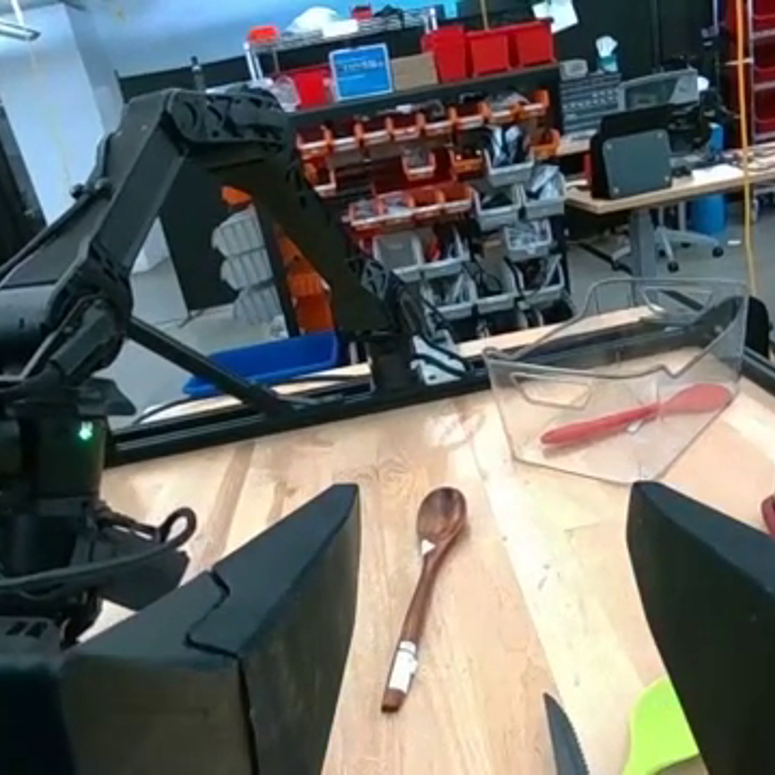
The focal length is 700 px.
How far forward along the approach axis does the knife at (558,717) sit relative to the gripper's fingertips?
About 19.7 centimetres.
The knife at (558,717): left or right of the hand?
Right!
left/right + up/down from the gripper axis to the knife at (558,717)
6.2 centimetres right and 24.3 centimetres down.
